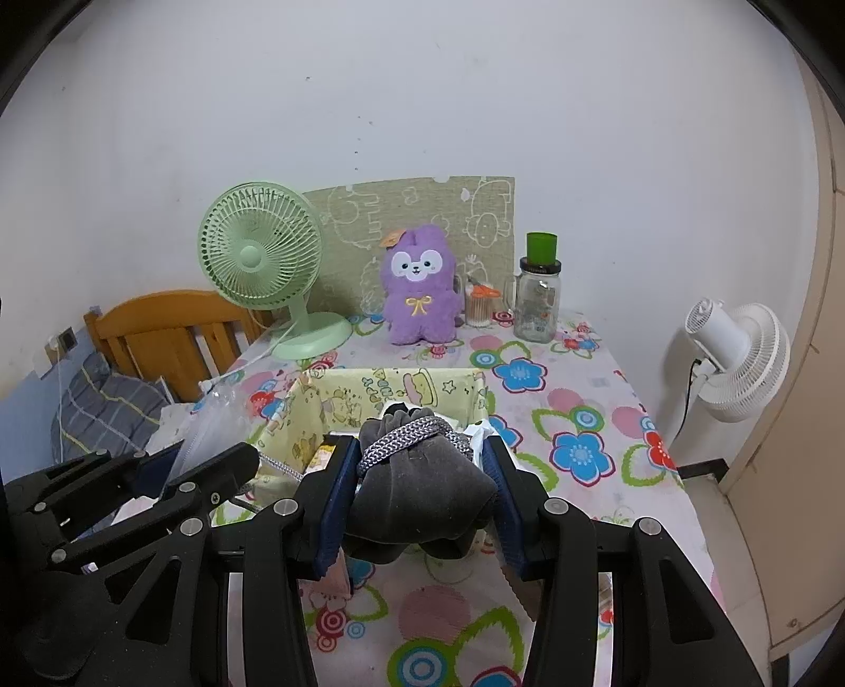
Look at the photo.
Suppose a radar at the camera lens pinged once. Would the echo off the grey drawstring pouch at (426, 497) arrive after the echo off the purple plush toy at (423, 304)?
[A] yes [B] no
B

With the camera turned upside down around its lens axis, which side of the table fan at (259, 244) would the purple plush toy at (423, 304) be on, left or right?
[A] left [B] right
A

If the table fan at (259, 244) and the grey drawstring pouch at (426, 497) were packed in a box in reverse order from how the photo shows them, which side would the table fan at (259, 244) be on, right or left?
[A] right [B] left
A

If the table fan at (259, 244) is ranked as more distant from the camera than the grey drawstring pouch at (426, 497), is that ranking wrong or correct?
[A] correct [B] wrong
A

